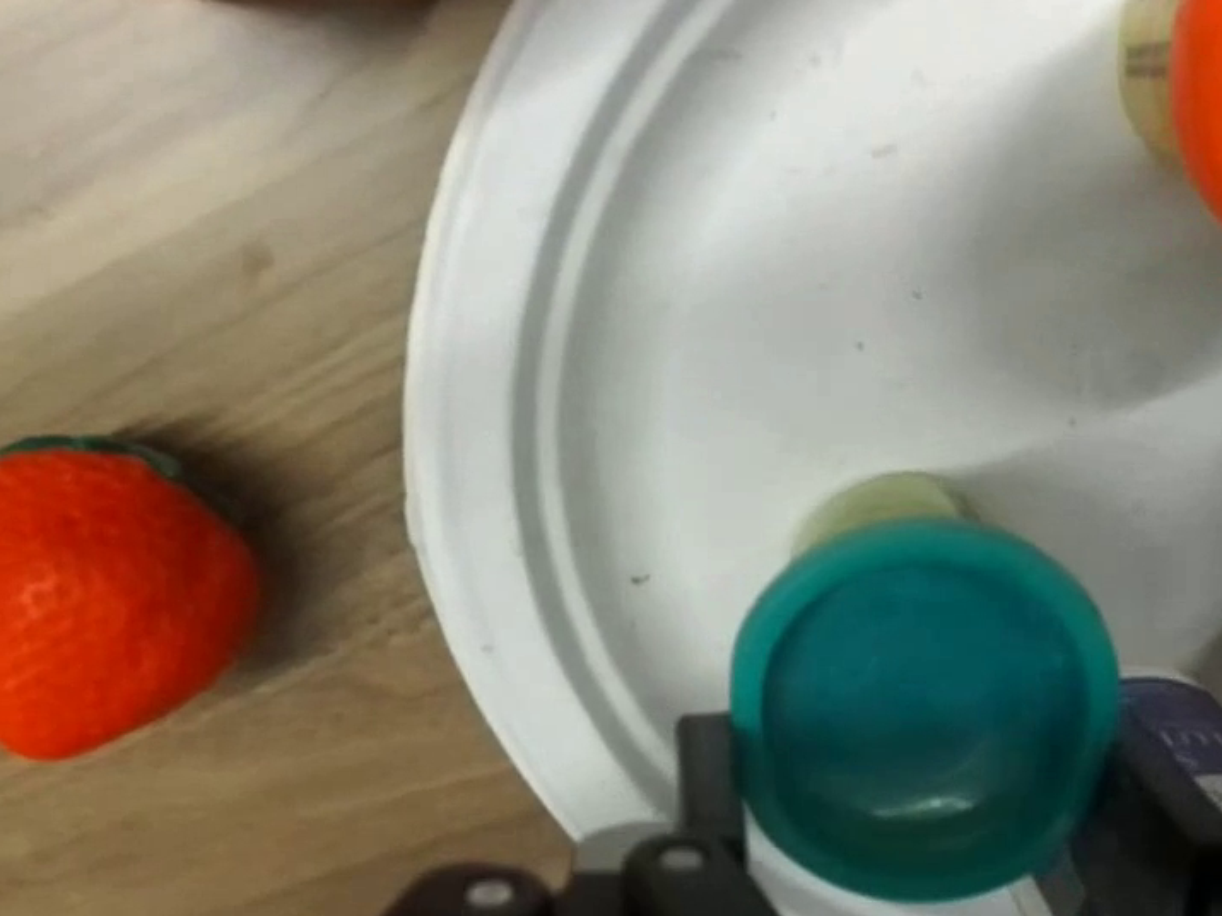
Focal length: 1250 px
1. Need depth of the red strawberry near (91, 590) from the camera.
about 17.7 cm
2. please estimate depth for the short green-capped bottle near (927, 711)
about 16.0 cm
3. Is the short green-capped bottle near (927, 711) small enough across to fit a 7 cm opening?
yes
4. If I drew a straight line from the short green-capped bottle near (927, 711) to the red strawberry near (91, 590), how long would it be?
about 11.7 cm
